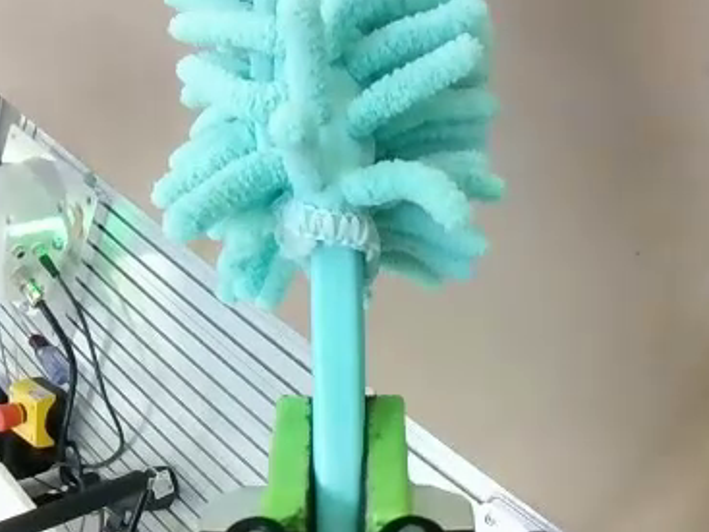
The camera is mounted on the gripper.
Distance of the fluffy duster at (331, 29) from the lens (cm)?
11.4
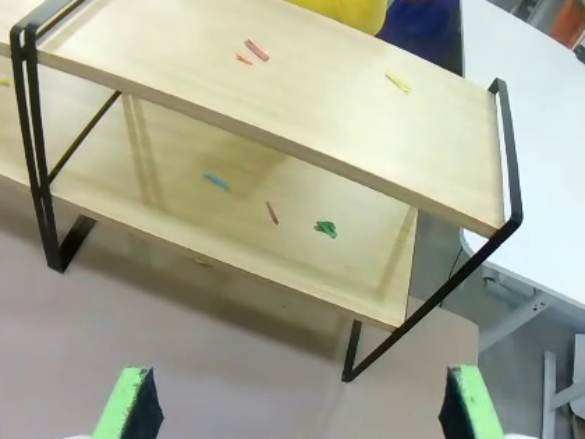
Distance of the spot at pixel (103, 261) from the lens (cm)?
62.8
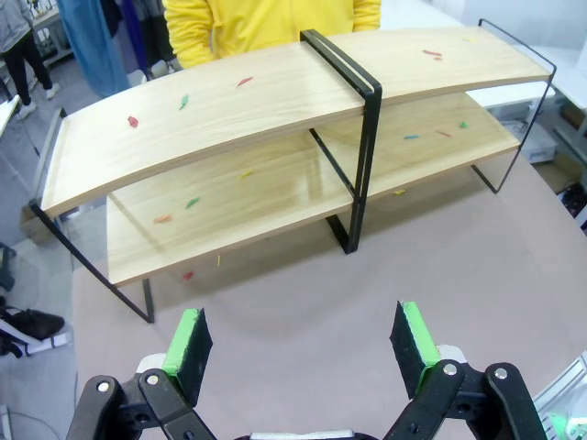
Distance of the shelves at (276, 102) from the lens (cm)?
36.9
